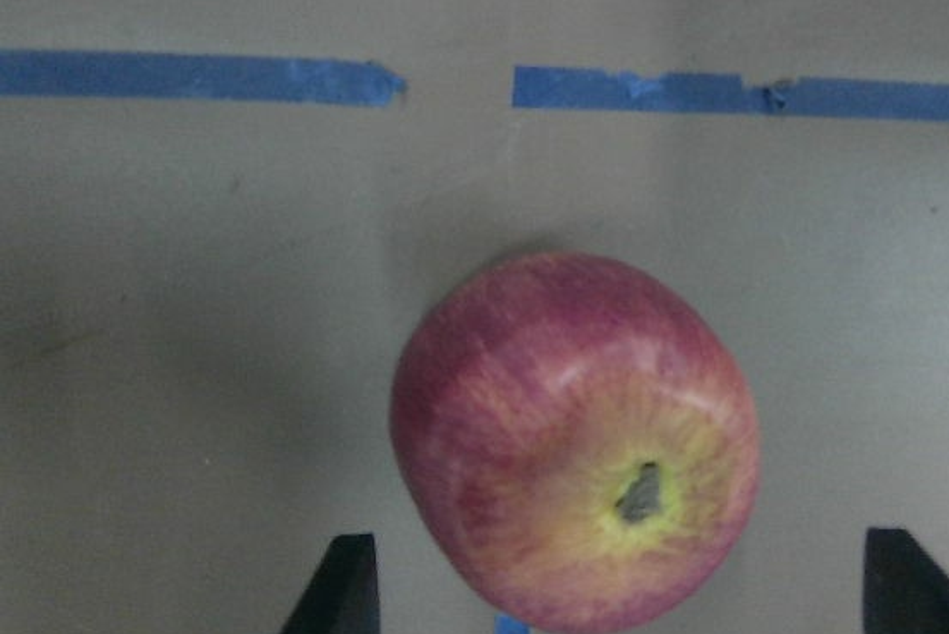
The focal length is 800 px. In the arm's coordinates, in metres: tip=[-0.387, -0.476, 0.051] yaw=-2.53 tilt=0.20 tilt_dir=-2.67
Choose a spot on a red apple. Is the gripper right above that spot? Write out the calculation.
Red apple: at (574, 426)
Spot straight below the gripper: (615, 548)
Offset right in the image: about -0.010 m
Offset up in the image: about 0.030 m
Image right, in the arm's axes = (cos(yaw), sin(yaw)) = (cos(-2.53), sin(-2.53)) = (-0.819, -0.574)
Image up, in the arm's axes = (-sin(yaw), cos(yaw)) = (0.574, -0.819)
Move = offset right * image right + offset up * image up = -0.010 * (-0.819, -0.574) + 0.030 * (0.574, -0.819) = (0.025, -0.019) m
Target = tip + move = (-0.387, -0.476) + (0.025, -0.019) = (-0.362, -0.495) m
Length of the move = sqrt(0.025^2 + (-0.019)^2) = 0.031 m
Lined up (within 0.02 m)? 0.031 >= 0.02, so no
